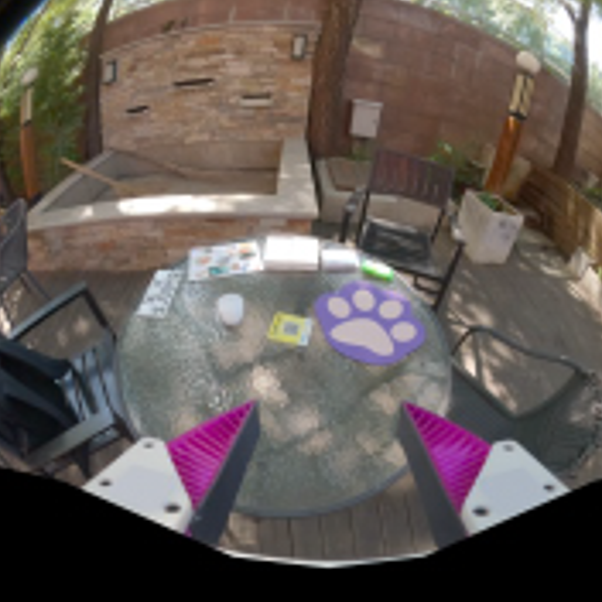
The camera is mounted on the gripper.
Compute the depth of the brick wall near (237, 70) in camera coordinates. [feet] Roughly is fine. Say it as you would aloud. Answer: eight feet
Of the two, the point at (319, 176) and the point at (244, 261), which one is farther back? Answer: the point at (319, 176)
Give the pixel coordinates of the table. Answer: (203, 377)
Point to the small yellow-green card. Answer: (292, 330)
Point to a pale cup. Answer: (230, 306)
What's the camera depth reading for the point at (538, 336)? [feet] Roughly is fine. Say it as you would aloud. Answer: five feet
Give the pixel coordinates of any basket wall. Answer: not in this picture
